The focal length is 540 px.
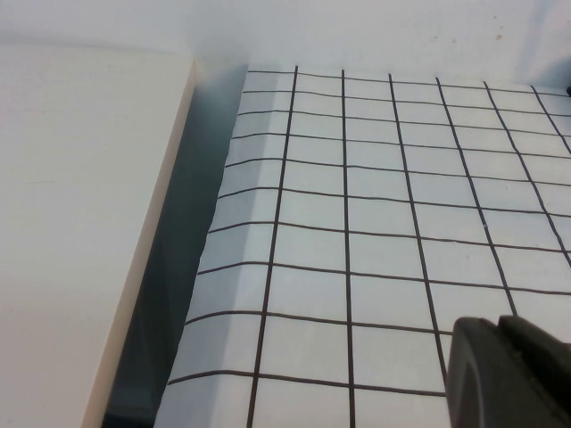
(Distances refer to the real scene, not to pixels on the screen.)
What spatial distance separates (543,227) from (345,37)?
0.934 ft

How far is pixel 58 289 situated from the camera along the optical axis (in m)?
0.332

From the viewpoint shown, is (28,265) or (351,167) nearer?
(28,265)

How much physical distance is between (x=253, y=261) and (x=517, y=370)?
293 mm

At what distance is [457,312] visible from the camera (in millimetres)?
366

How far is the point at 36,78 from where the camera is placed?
0.527 m

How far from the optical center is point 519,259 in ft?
1.328

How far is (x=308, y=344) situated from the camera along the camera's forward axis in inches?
12.99

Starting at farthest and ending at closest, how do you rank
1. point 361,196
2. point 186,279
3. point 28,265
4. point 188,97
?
point 186,279 → point 188,97 → point 361,196 → point 28,265

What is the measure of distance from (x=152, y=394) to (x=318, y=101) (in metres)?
0.619

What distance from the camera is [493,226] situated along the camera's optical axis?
0.430 meters

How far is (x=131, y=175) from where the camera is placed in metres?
0.423

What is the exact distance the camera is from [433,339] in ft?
1.130

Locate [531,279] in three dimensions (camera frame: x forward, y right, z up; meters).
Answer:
(0.390, 0.173, -0.043)

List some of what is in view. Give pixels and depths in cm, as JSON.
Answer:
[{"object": "pale board", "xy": [80, 223], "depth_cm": 37.7}]

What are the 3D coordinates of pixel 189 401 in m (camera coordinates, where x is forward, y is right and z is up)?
(0.300, -0.054, -0.101)

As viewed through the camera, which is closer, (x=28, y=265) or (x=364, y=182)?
(x=28, y=265)

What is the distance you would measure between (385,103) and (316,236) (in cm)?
22.7
